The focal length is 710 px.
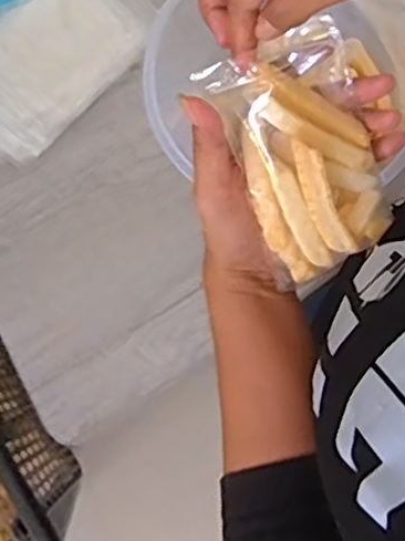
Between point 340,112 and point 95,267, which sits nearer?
point 340,112

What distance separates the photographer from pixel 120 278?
27.81 inches

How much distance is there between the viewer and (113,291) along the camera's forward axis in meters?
0.706

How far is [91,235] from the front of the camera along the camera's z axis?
0.708 m

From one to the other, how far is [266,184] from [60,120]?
1.137 feet

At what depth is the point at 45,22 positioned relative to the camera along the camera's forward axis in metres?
0.676

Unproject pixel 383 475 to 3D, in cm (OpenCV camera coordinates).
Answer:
(6.8, 7.5, 27.4)

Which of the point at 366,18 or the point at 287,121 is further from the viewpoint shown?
the point at 366,18

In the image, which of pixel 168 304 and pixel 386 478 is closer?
pixel 386 478

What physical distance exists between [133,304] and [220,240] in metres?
0.306

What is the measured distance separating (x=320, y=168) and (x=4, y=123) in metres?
0.387

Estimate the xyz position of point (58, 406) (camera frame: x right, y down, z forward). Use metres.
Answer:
(-0.132, 0.123, 0.724)

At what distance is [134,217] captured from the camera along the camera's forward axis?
707mm

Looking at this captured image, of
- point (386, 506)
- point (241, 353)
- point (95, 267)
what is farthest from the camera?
point (95, 267)

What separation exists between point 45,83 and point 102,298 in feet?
0.693

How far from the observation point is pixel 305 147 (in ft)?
1.266

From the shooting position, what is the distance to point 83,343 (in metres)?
0.703

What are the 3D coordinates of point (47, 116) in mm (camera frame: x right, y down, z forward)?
(-147, -147, 681)

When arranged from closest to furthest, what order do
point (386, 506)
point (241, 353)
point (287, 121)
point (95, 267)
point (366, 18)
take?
point (386, 506) < point (287, 121) < point (241, 353) < point (366, 18) < point (95, 267)

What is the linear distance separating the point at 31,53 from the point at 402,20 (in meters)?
0.358

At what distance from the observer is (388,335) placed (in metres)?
0.303

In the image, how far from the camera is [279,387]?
16.72 inches

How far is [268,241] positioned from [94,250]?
1.047 feet
